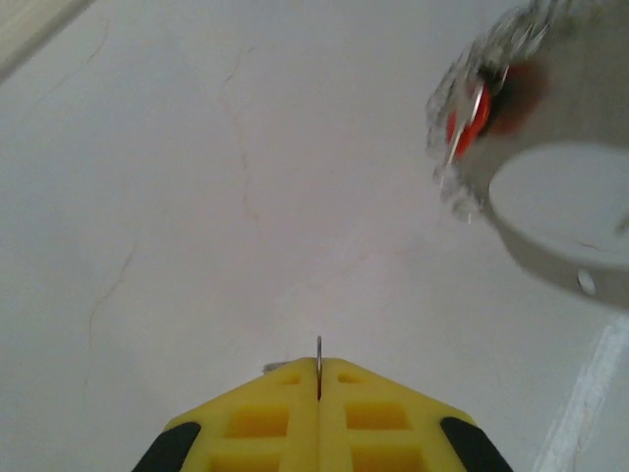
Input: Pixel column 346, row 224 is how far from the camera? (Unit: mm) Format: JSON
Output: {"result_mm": 317}
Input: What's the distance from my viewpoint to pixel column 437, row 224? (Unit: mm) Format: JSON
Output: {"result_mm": 307}
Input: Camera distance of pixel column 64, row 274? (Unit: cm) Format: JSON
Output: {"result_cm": 33.2}
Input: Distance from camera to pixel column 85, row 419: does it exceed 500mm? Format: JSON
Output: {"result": false}
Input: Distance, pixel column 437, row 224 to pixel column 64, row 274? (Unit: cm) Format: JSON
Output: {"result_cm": 31.8}
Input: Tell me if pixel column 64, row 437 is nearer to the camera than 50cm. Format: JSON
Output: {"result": true}
